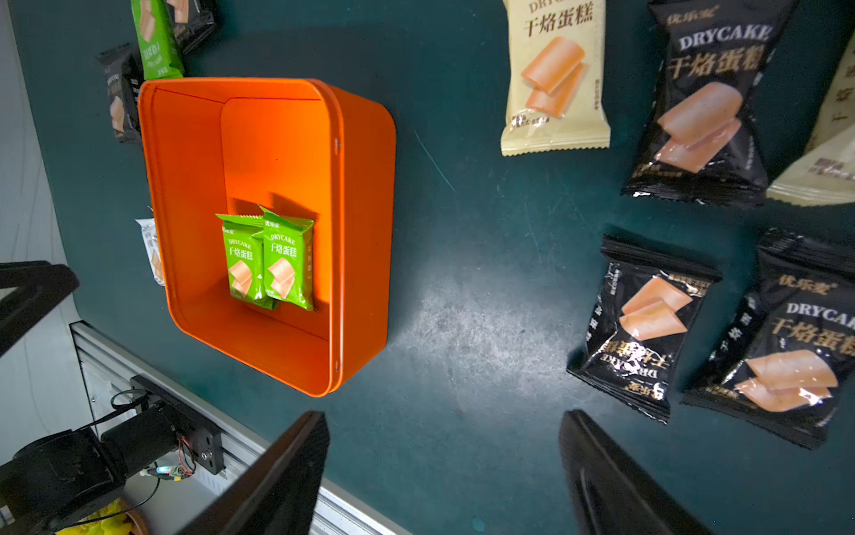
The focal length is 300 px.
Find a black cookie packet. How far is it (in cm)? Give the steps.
Location: (654, 286)
Edge pixels: (612, 394), (663, 254)
Apparent size = sqrt((663 - 612)^2 + (394 - 254)^2) = 149 px
Physical size ≈ 7.8 cm
Distance = focal length * physical size / apparent size = 300 * 7.8 / 149 = 15.7 cm
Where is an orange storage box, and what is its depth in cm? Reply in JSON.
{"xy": [289, 146], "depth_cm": 24.8}
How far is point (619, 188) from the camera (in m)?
0.16
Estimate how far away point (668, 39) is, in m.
0.13
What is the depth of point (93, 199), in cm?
42.3
